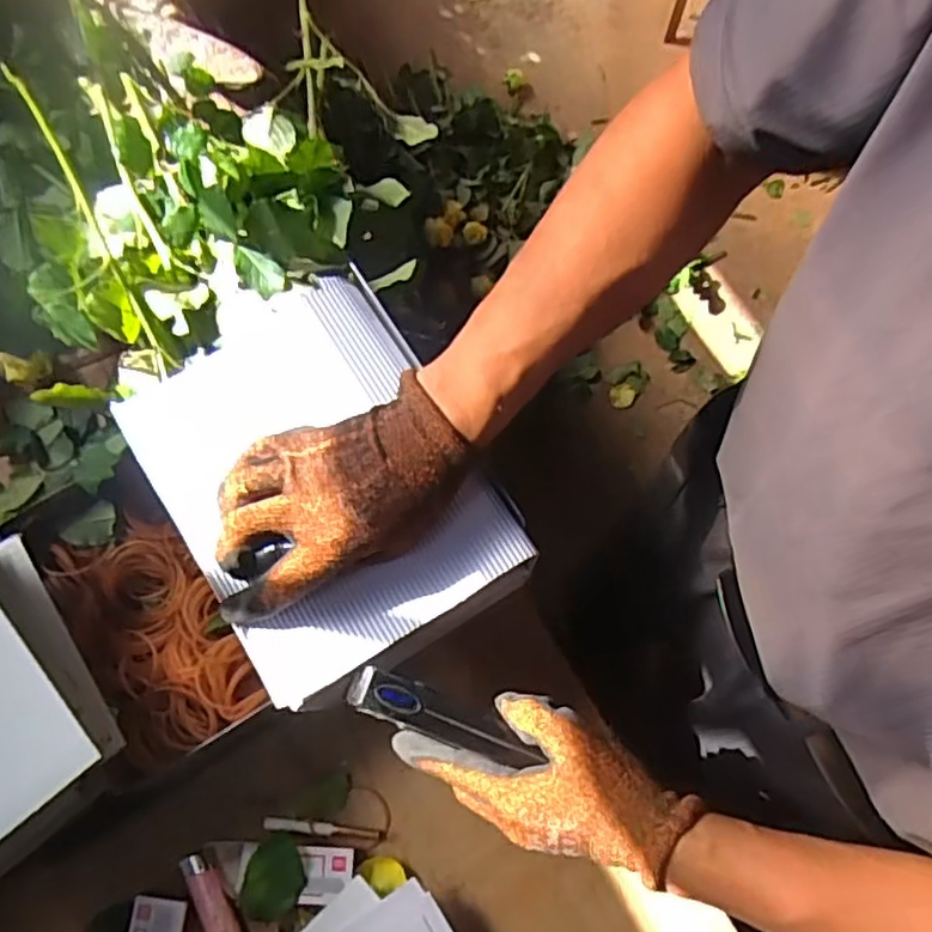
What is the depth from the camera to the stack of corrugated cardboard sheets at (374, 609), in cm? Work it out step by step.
Opposite edges: (238, 305), (448, 633)
True size across the line of sight ≈ 23.4 cm
Size in the image = √((448 − 238)² + (633 − 305)²) = 389 px
Focal length ≈ 740 px
Distance from the camera = focal length × true size ÷ size in the image = 740 × 23.4 ÷ 389 = 44.5 cm
